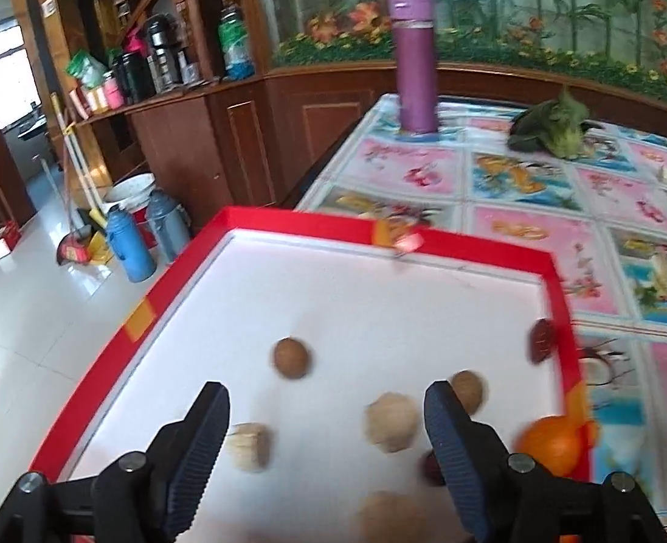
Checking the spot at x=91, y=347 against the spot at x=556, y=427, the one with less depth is the spot at x=556, y=427.
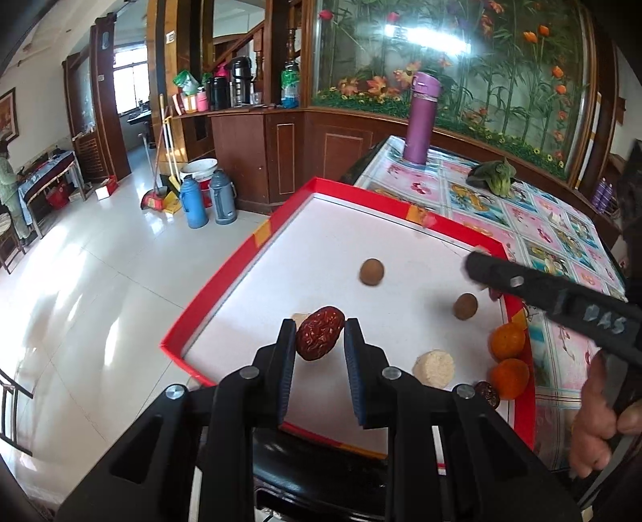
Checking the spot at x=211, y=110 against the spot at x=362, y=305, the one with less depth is the spot at x=362, y=305.
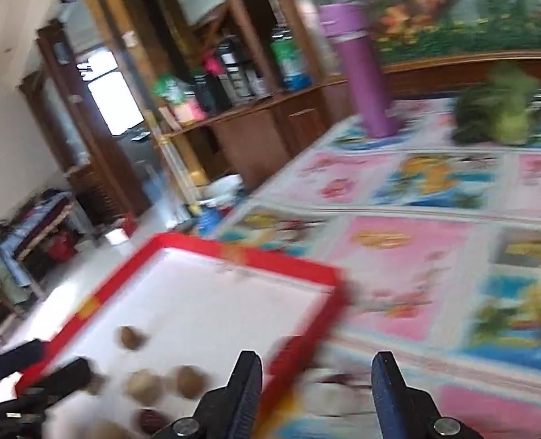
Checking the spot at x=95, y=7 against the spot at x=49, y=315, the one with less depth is the spot at x=95, y=7.
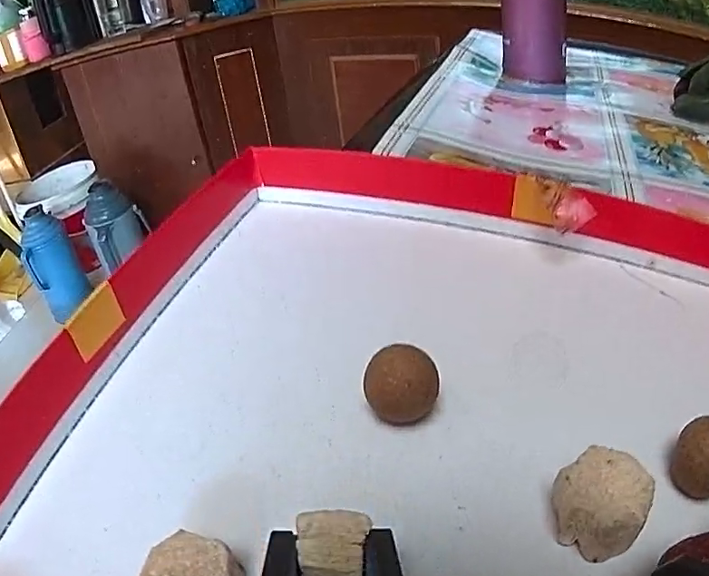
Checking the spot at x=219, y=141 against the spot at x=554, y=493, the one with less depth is the spot at x=554, y=493.
